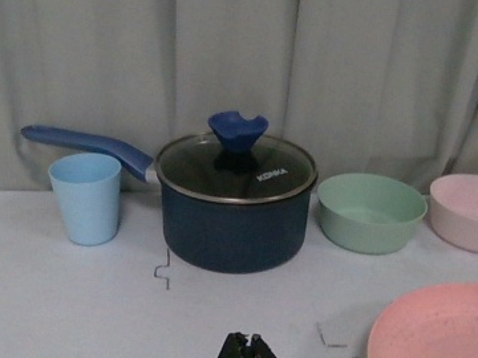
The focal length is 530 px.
Does the green bowl at 385,202 measure over 4.6 cm across? (yes/no)

yes

If the camera stays put, does the green bowl at 385,202 need to go right or left to end up horizontally centred?

left

